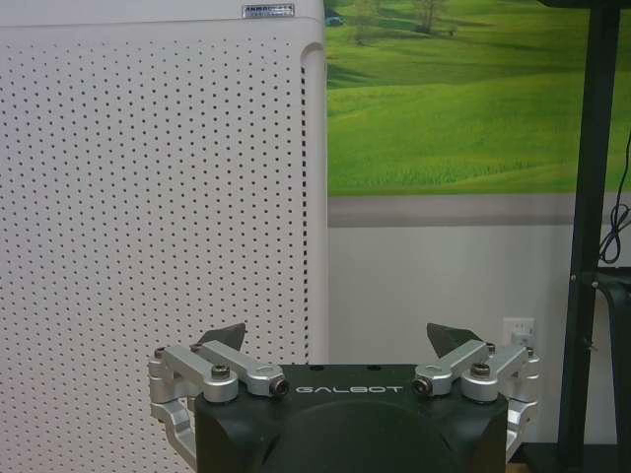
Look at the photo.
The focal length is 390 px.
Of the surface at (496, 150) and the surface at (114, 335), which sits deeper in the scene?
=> The surface at (496, 150).
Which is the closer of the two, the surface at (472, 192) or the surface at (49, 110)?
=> The surface at (49, 110).
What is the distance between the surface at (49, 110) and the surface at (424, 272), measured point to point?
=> Approximately 897 millimetres.
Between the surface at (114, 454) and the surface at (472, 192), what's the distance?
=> Approximately 969 millimetres.
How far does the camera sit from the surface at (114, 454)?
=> Approximately 614 millimetres.
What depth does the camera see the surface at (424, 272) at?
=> Approximately 1073 millimetres.
